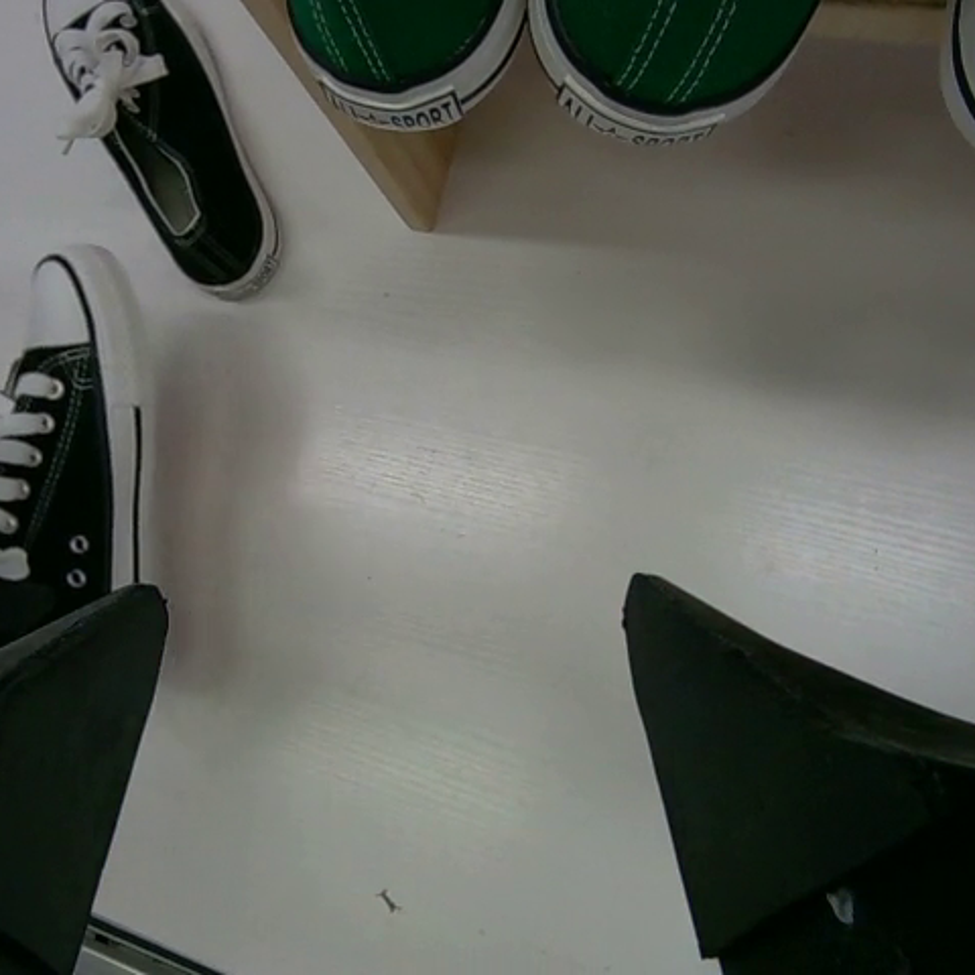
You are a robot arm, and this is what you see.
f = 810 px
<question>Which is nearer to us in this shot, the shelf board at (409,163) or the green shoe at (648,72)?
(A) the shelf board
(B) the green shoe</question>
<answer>B</answer>
